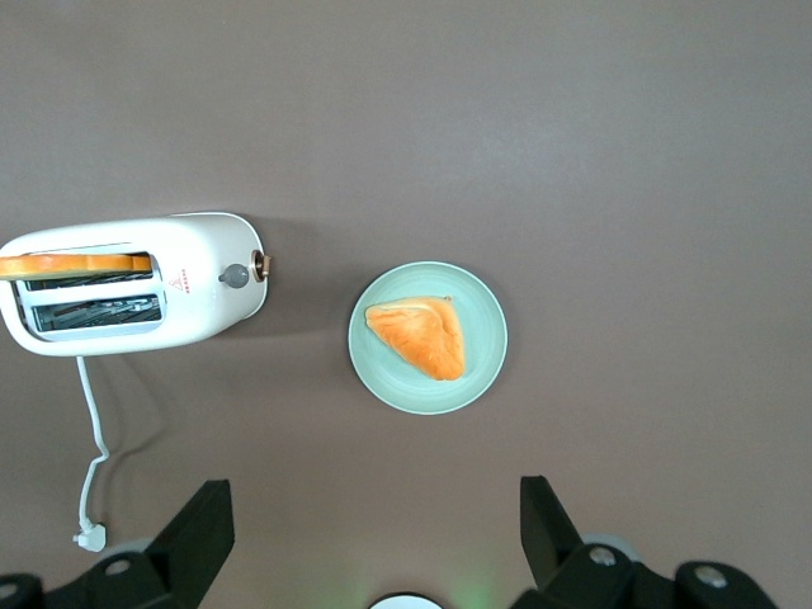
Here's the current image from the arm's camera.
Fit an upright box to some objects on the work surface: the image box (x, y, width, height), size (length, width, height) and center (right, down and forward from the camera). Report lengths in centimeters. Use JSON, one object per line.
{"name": "light green plate", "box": [349, 261, 159, 154], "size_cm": [19.8, 19.8, 1.6], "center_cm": [2.9, 4.5, 63.3]}

